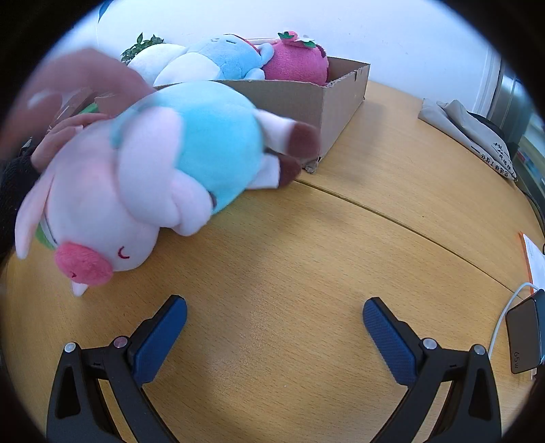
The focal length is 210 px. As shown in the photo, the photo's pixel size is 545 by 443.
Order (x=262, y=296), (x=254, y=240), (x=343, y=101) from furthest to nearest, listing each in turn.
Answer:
(x=343, y=101) → (x=254, y=240) → (x=262, y=296)

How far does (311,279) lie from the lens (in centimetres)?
12.2

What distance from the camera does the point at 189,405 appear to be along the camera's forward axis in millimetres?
76

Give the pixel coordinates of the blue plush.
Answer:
(228, 57)

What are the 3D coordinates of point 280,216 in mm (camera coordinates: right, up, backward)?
(5, 15, -152)

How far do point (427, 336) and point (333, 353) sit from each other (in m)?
0.065

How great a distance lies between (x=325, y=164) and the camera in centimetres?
19.2

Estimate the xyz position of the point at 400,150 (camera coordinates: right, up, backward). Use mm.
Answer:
(168, 114, -224)

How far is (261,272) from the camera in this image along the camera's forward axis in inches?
4.94

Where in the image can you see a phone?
(526,335)

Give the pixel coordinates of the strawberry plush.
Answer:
(296, 61)

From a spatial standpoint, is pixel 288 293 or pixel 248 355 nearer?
pixel 248 355

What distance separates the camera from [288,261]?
0.426 ft

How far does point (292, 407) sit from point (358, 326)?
0.057 meters

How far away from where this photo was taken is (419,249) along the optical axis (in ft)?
0.437

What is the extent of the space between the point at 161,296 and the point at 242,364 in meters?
0.064

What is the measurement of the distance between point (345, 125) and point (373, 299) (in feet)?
0.791

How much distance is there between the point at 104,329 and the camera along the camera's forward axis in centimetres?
9.6

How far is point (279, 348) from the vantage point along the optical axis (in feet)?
0.323

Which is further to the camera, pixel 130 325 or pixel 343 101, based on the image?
pixel 343 101

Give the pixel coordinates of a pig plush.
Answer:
(143, 184)

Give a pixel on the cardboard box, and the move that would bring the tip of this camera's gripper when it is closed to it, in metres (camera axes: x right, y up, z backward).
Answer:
[326,102], offset (0.041, 0.144, -0.010)

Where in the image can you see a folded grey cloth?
(467, 129)
